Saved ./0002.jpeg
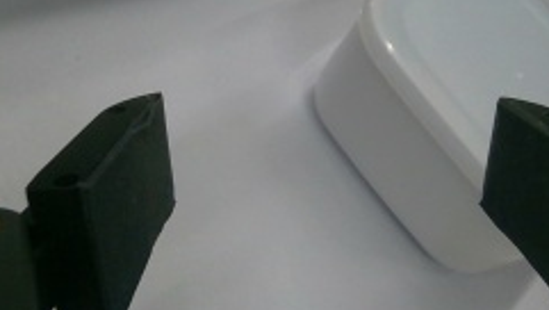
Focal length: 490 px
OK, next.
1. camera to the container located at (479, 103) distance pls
around 177 millimeters
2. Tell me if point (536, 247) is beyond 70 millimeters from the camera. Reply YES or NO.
YES
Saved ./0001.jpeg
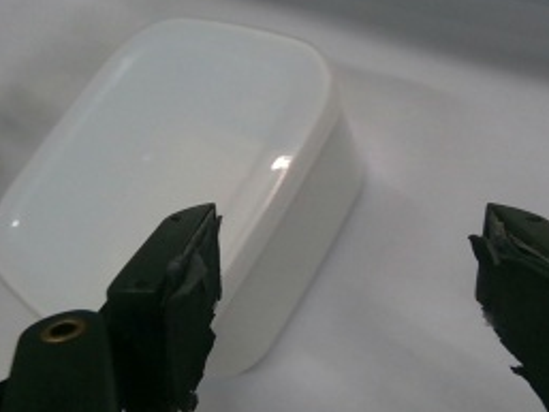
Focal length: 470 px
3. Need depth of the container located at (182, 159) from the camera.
around 158 millimeters
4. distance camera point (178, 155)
around 159 millimeters
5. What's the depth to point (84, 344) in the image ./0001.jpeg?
around 66 millimeters
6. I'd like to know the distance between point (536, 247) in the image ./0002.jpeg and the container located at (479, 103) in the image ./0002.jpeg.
around 96 millimeters
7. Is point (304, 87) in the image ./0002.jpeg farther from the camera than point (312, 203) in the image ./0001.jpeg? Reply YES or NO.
YES
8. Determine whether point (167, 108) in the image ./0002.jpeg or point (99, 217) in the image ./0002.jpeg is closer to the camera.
point (99, 217) in the image ./0002.jpeg
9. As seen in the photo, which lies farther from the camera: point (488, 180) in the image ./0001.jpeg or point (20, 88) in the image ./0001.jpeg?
point (20, 88) in the image ./0001.jpeg
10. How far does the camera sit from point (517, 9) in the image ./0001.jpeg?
around 204 millimeters
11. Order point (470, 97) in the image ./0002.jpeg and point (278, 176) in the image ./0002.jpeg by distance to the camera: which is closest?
point (470, 97) in the image ./0002.jpeg
